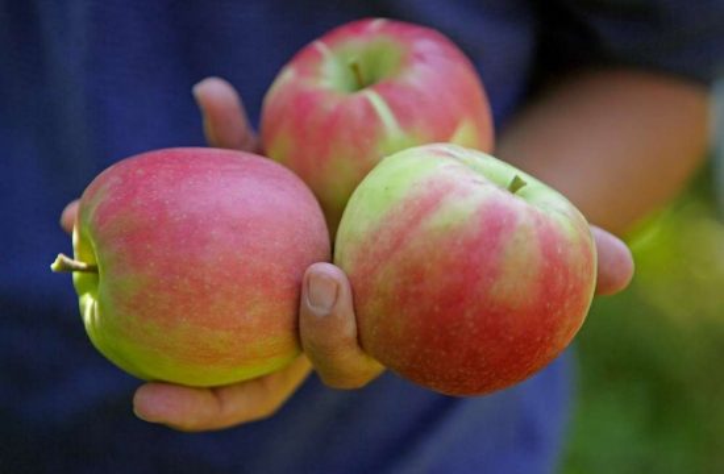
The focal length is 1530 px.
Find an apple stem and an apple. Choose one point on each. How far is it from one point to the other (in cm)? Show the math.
Apple stem: at (71, 265), depth ≈ 46.2 cm
Apple: at (195, 263), depth ≈ 44.7 cm
Offset across the image ≈ 3.9 cm
Depth offset = 46.2 − 44.7 = 1.5 cm
Total distance = √(offset across the image² + depth offset²) = √(3.9² + 1.5²) = 4.2 cm
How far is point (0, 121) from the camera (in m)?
0.541
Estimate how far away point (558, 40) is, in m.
0.620
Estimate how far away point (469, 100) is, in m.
0.499
